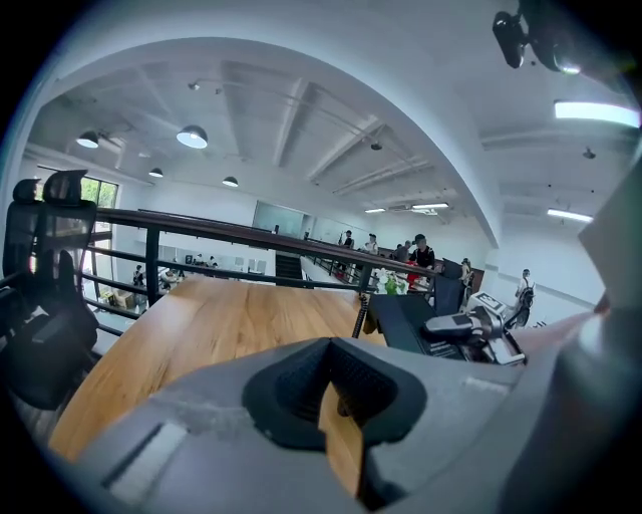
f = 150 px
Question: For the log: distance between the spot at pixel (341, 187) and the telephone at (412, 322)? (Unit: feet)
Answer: 18.2ft.

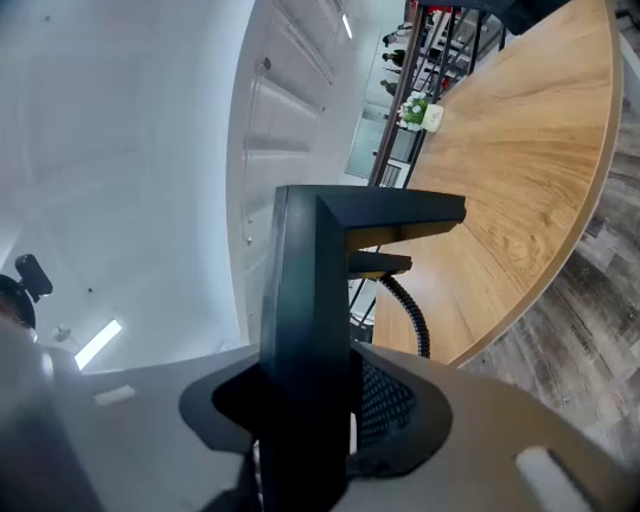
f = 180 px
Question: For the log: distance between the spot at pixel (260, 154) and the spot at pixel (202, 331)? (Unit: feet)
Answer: 12.3ft.

